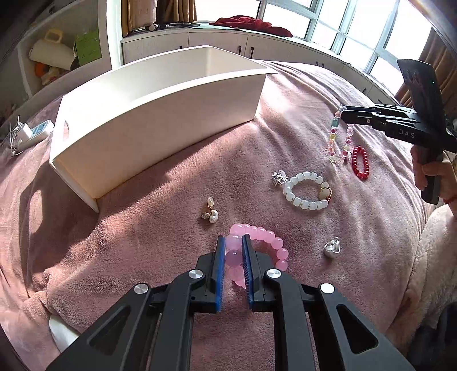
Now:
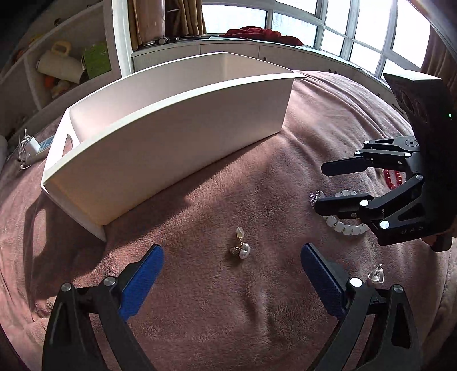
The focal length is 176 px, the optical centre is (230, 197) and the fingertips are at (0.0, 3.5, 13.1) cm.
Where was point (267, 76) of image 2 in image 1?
[245, 71]
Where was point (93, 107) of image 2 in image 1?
[88, 96]
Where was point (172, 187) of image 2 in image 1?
[156, 165]
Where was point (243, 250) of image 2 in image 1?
[212, 215]
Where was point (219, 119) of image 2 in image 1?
[199, 108]
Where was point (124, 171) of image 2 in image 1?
[118, 150]
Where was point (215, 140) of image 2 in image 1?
[194, 126]
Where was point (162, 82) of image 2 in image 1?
[151, 74]
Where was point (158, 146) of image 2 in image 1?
[147, 130]
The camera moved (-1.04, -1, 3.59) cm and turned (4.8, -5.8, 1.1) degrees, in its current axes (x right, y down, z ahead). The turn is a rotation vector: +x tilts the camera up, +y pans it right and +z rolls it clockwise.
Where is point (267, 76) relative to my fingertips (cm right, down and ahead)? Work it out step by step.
In image 1: (245, 71)
Lens distortion: too large to triangulate
Estimated depth ≈ 14.6 cm
Right of the camera ≈ 3.8 cm
Down from the camera ≈ -12.4 cm
Offset = (right, down, depth) - fingertips = (3.8, -12.4, 14.6) - (0.0, 3.5, 13.1) = (3.8, -15.9, 1.5) cm
Would closing now pinch that exact spot? no
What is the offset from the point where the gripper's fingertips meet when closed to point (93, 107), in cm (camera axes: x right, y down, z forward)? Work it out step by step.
In image 1: (88, 96)
Lens distortion: too large to triangulate
Estimated depth ≈ 17.2 cm
Right of the camera ≈ -19.9 cm
Down from the camera ≈ -13.2 cm
Offset = (right, down, depth) - fingertips = (-19.9, -13.2, 17.2) - (0.0, 3.5, 13.1) = (-19.9, -16.7, 4.1) cm
Would closing now pinch that exact spot? no
